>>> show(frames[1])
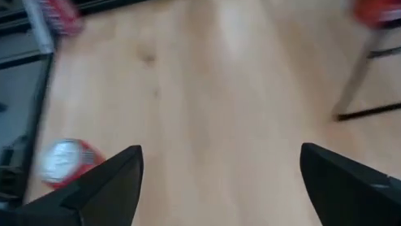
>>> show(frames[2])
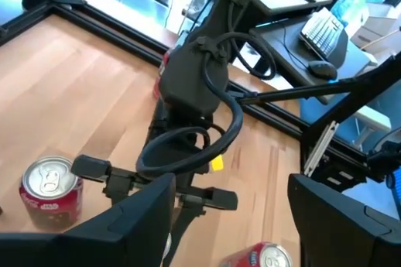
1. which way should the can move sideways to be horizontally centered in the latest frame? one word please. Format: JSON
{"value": "left"}
